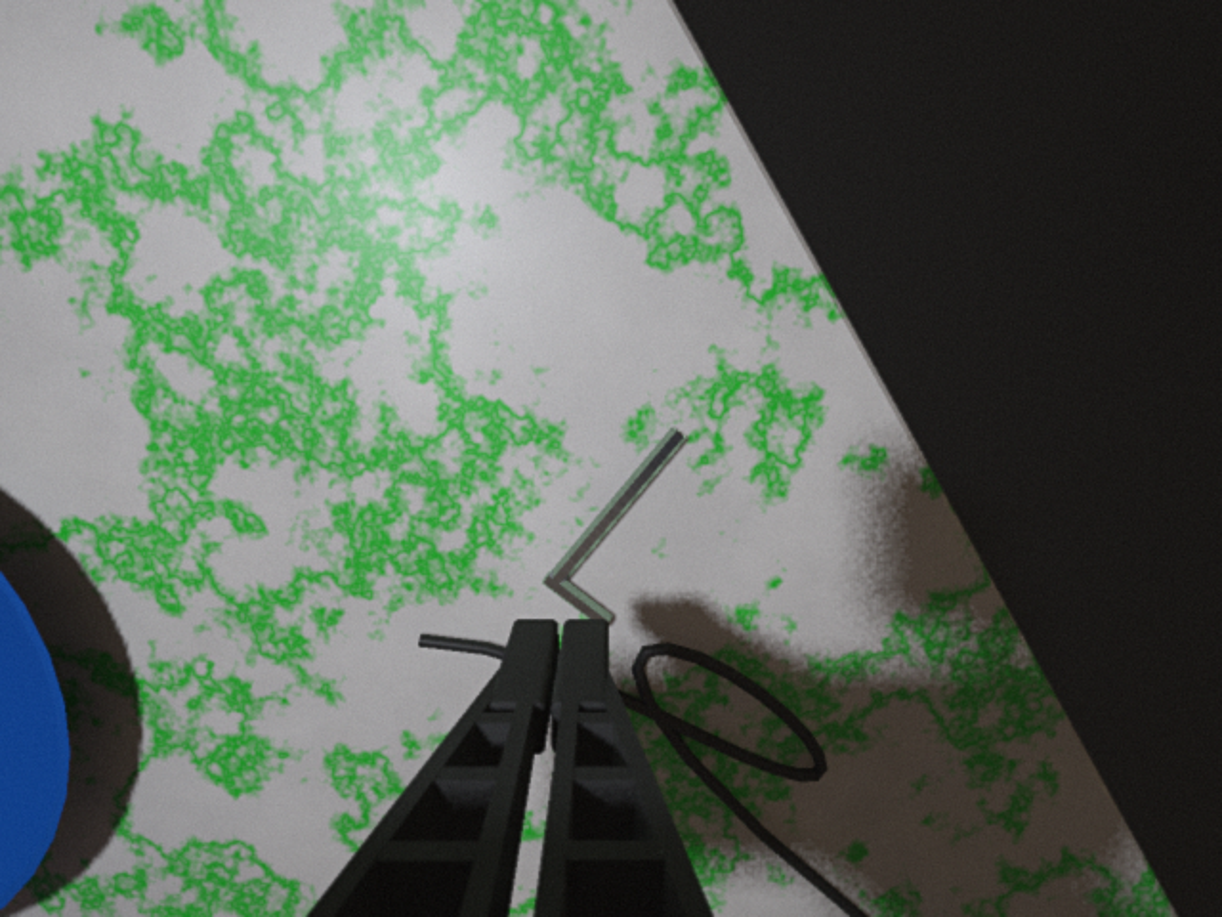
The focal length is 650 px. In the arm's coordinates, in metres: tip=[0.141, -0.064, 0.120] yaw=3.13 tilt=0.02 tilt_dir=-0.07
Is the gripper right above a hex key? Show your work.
Hex key: at (606, 524)
Spot straight below the gripper: (579, 539)
Gap right in the picture ≈ 0.009 m
Gap up in the picture ≈ 0.005 m
Picture right, in the arm's axes = (cos(yaw), sin(yaw)) = (cos(3.13), sin(3.13)) = (-1.000, 0.012)
Picture up, in the arm's axes = (-sin(yaw), cos(yaw)) = (-0.012, -1.000)
Move = gap right × picture right + gap up × picture up = 0.009 × (-1.000, 0.012) + 0.005 × (-0.012, -1.000) = (-0.009, -0.005) m
Target = tip + move = (0.141, -0.064) + (-0.009, -0.005) = (0.132, -0.069) m
Length of the move = √((-0.009)² + (-0.005)²) = 0.010 m
Lined up (within 0.02 m)? 0.010 < 0.02, so yes
